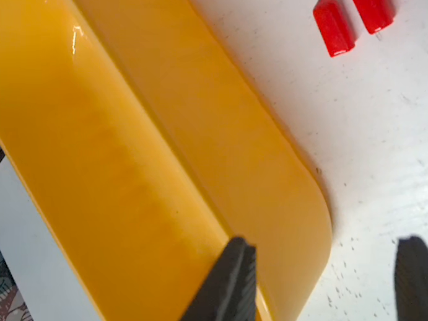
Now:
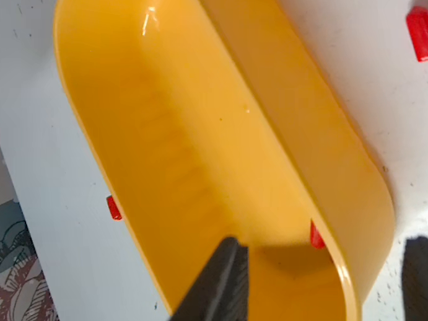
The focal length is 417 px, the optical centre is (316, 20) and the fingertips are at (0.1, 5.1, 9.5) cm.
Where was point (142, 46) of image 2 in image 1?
[73, 66]
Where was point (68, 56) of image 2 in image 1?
out of view
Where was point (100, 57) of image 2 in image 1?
[22, 86]
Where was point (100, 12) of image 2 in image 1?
[12, 36]
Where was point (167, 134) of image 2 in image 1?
[105, 157]
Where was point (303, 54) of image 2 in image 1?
[224, 59]
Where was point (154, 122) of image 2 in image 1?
[89, 145]
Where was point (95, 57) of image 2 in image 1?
[16, 86]
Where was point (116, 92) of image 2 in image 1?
[43, 121]
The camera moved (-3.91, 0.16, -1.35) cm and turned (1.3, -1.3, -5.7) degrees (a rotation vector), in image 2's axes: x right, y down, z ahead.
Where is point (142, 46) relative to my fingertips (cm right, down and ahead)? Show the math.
In image 1: (73, 66)
Lens distortion: small
With the camera's turn undone = (73, 66) rotated by (-1.3, 1.3, 5.7) degrees = (81, 51)
Disparity in x = 81 - 142 = -61 px
Pixels from centre = 81 - 316 = -235 px
Depth = (focal length * move right - pixels from centre * move ahead) / disparity = (417 * (-3.91) - (-235) * (-1.35)) / (-61) = (-1630.47 - 317.25) / (-61) = -1947.72 / (-61) = 31.9 cm
Right of the camera = (x - centre x) * depth / focal length = (142 - 316) * 31.9 / 417 = -13.3 cm
Down from the camera = (y - centre y) * depth / focal length = (46 - 20) * 31.9 / 417 = 2.0 cm
From the fingertips = (right, down, depth) - fingertips = (-13.3, 2.0, 31.9) - (0.1, 5.1, 9.5) = (-13.4, -3.1, 22.4) cm
Between the fingers? no
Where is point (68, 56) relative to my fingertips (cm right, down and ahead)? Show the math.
In image 1: out of view, so can't triangulate
Depth by eye ~ 28.1 cm
Right of the camera ~ -16.7 cm
Down from the camera ~ 2.2 cm
From the fingertips = (right, down, depth) - fingertips = (-16.7, 2.2, 28.1) - (0.1, 5.1, 9.5) = (-16.8, -2.9, 18.6) cm
Between the fingers? no
